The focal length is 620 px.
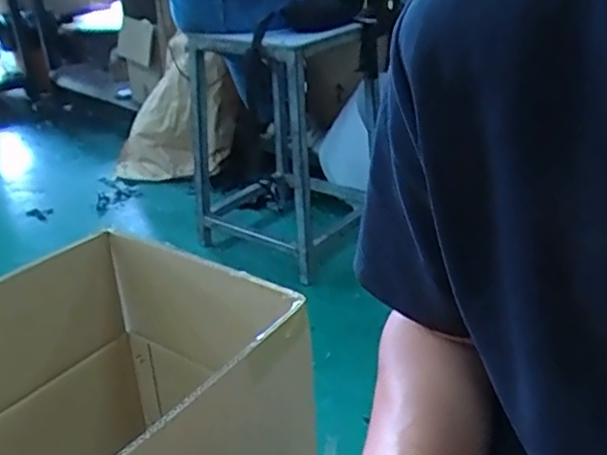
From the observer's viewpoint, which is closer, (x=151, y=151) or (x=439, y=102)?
(x=439, y=102)

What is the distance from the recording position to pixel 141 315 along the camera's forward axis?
0.763 m

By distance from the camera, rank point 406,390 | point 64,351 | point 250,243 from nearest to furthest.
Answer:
point 406,390
point 64,351
point 250,243

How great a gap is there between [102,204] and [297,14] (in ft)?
3.125

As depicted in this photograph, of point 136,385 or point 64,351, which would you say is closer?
point 64,351

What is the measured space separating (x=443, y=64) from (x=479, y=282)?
11.5 centimetres

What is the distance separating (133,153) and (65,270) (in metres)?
1.443

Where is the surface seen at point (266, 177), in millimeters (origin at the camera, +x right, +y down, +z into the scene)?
(-114, -153, 1895)

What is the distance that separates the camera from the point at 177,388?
806 millimetres

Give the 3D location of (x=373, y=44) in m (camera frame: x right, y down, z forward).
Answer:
(0.175, -0.457, 1.548)

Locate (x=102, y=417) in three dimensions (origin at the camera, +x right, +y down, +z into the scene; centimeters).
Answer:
(-25.5, 24.2, 79.0)

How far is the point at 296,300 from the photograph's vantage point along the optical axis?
58.8cm

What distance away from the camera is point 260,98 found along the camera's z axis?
176.7 centimetres

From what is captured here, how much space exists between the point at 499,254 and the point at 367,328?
1131 mm

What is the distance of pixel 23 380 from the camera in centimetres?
69.3

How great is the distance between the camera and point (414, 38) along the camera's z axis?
0.994ft

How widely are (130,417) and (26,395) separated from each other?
0.540 ft

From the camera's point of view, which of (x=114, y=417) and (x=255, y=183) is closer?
(x=114, y=417)

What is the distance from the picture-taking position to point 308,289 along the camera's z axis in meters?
1.505

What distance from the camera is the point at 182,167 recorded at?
2.100m

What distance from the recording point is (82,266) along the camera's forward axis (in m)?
0.707

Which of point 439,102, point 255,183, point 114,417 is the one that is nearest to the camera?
point 439,102

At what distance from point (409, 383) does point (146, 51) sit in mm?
1875
